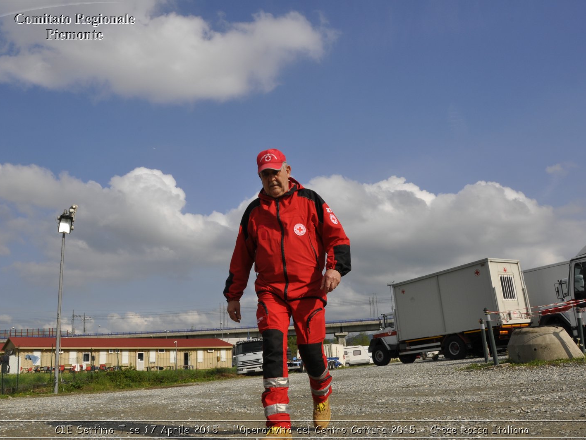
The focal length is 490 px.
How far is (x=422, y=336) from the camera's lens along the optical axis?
68.5 feet

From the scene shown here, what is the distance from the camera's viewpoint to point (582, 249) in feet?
51.4

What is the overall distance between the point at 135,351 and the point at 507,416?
59.6m

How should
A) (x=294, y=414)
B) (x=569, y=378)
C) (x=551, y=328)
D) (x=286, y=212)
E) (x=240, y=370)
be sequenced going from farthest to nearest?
(x=240, y=370)
(x=551, y=328)
(x=569, y=378)
(x=294, y=414)
(x=286, y=212)

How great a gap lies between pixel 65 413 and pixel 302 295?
137 inches

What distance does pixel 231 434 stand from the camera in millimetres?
3335

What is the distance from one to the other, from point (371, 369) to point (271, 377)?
17.5m

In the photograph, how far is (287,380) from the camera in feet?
10.7

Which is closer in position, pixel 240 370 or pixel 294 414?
pixel 294 414

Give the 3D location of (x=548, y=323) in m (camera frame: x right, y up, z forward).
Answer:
(9.08, -3.70, 17.37)

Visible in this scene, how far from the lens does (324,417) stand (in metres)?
3.45

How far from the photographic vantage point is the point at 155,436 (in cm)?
337

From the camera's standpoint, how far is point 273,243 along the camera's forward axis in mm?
3535

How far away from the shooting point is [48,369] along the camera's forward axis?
46.2 m

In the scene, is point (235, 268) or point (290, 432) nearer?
point (290, 432)

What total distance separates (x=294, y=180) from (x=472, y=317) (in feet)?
55.2

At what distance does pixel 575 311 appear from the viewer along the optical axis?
50.3 feet

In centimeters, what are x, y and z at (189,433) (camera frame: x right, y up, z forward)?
(-74, -152, 347)

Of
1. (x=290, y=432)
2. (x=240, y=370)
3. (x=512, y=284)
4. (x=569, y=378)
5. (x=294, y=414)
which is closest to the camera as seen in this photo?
(x=290, y=432)

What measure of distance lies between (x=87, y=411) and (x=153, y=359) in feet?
187

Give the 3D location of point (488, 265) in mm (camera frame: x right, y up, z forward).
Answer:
(7352, -1718, 18384)

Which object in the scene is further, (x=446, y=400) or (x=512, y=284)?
(x=512, y=284)

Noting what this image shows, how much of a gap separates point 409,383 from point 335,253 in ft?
18.0
